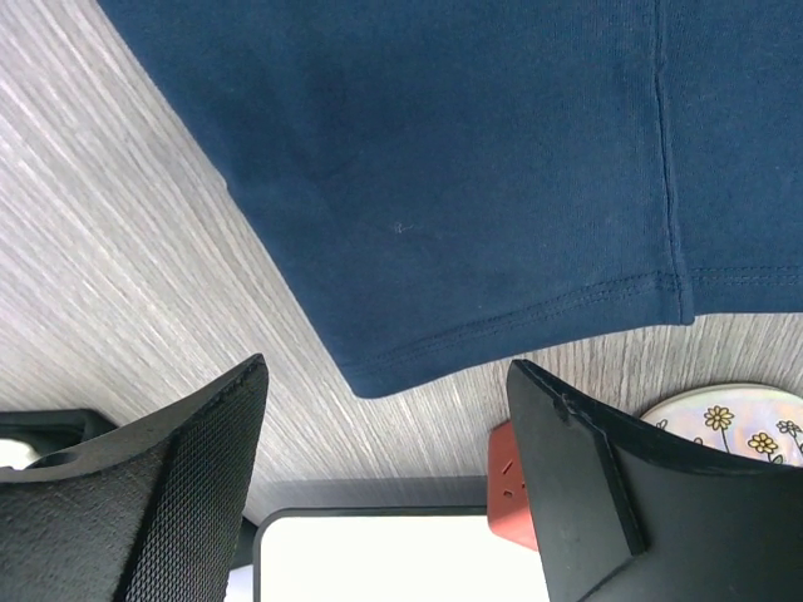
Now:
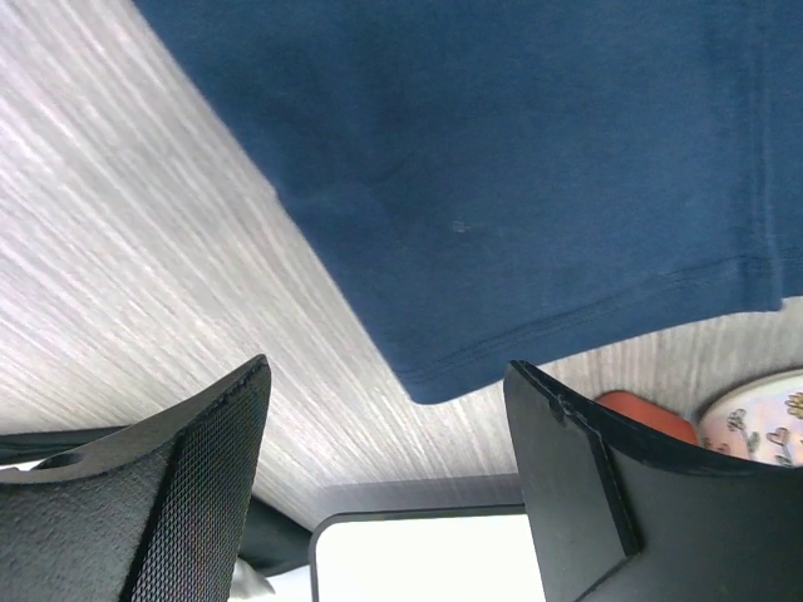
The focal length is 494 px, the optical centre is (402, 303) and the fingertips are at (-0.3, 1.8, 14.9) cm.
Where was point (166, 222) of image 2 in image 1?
[121, 205]
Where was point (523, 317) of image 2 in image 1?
[460, 319]
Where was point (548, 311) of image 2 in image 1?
[484, 314]
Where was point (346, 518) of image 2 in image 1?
[294, 513]
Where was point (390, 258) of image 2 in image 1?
[333, 253]
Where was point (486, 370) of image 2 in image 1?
[423, 368]
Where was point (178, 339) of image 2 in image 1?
[131, 322]
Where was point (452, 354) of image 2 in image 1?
[392, 350]
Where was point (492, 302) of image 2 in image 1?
[430, 302]
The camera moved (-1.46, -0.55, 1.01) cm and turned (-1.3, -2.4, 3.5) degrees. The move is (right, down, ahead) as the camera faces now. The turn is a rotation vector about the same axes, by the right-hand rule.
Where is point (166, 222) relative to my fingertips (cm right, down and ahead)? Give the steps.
In image 1: (121, 205)
Lens distortion: small
Without the rotation = (121, 205) rotated by (1.3, 2.4, -3.5) degrees = (141, 212)
Disparity in x = 141 - 166 = -25 px
Pixels from centre = 141 - 402 = -261 px
Depth = (focal length · move right - pixels from centre · move ahead) / disparity = (494 · (-1.46) - (-261) · 1.01) / (-25) = (-721.24 - (-263.61)) / (-25) = -457.63 / (-25) = 18.3 cm
Right of the camera = (x - centre x) · depth / focal length = (166 - 402) · 18.3 / 494 = -8.7 cm
Down from the camera = (y - centre y) · depth / focal length = (222 - 303) · 18.3 / 494 = -3.0 cm
From the fingertips = (right, down, depth) - fingertips = (-8.7, -3.0, 18.3) - (-0.3, 1.8, 14.9) = (-8.4, -4.8, 3.4) cm
Between the fingers? no
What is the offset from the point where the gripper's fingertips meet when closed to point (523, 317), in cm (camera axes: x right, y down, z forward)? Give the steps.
In image 1: (460, 319)
Lens distortion: small
Without the rotation = (460, 319) rotated by (1.3, 2.4, -3.5) degrees = (482, 304)
Disparity in x = 482 - 523 = -41 px
Pixels from centre = 482 - 402 = 80 px
Depth = (focal length · move right - pixels from centre · move ahead) / disparity = (494 · (-1.46) - 80 · 1.01) / (-41) = (-721.24 - 80.8) / (-41) = -802.04 / (-41) = 19.6 cm
Right of the camera = (x - centre x) · depth / focal length = (523 - 402) · 19.6 / 494 = 4.8 cm
Down from the camera = (y - centre y) · depth / focal length = (317 - 303) · 19.6 / 494 = 0.6 cm
From the fingertips = (right, down, depth) - fingertips = (4.8, 0.6, 19.6) - (-0.3, 1.8, 14.9) = (5.1, -1.2, 4.7) cm
Between the fingers? no
